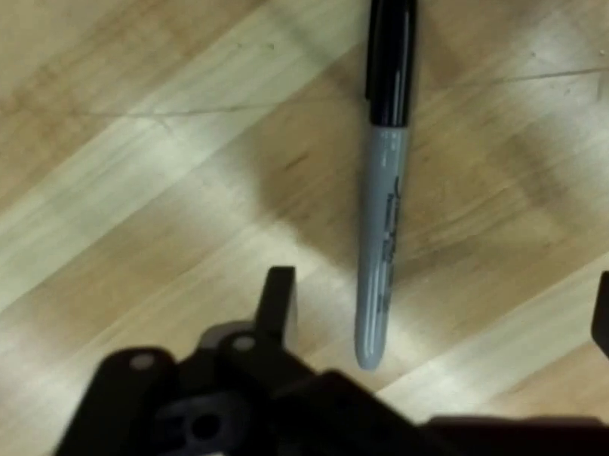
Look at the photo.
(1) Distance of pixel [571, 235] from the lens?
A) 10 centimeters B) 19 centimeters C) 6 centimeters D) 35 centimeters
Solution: B) 19 centimeters
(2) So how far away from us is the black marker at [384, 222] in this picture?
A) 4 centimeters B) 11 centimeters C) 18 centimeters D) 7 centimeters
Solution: C) 18 centimeters
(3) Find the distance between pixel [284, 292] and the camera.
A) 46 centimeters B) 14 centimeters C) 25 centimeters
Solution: B) 14 centimeters
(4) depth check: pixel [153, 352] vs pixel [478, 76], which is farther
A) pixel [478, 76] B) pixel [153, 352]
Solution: A) pixel [478, 76]
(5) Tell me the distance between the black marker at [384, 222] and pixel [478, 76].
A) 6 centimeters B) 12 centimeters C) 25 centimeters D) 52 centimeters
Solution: A) 6 centimeters
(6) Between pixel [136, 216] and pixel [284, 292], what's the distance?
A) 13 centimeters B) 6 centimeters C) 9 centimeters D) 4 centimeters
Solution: C) 9 centimeters
